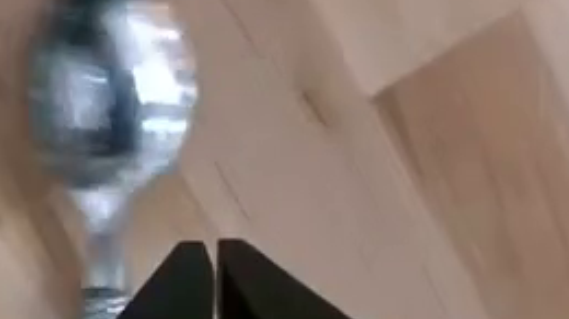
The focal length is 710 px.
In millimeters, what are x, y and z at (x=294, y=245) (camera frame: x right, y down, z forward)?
(1, 20, 165)

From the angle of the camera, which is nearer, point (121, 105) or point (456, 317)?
point (121, 105)

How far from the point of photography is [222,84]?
156 millimetres

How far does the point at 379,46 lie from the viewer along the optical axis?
16.1cm

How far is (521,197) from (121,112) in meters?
0.09

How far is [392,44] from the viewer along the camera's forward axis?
0.529ft

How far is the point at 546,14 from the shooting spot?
16.6cm

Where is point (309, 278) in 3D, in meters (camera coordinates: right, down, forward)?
(0.005, 0.027, 0.167)

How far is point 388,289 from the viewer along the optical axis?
0.561ft

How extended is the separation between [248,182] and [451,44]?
0.175ft

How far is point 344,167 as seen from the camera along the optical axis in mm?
164

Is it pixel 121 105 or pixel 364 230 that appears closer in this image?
pixel 121 105

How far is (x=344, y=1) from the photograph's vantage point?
0.518 feet

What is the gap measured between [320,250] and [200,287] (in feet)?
0.27

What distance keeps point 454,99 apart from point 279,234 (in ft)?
0.16

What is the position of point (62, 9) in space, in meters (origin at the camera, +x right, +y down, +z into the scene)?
(-0.047, -0.032, 0.146)

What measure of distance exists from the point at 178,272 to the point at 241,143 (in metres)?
0.07

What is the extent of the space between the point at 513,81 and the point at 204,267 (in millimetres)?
100

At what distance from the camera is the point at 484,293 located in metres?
0.17

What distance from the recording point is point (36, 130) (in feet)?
0.49
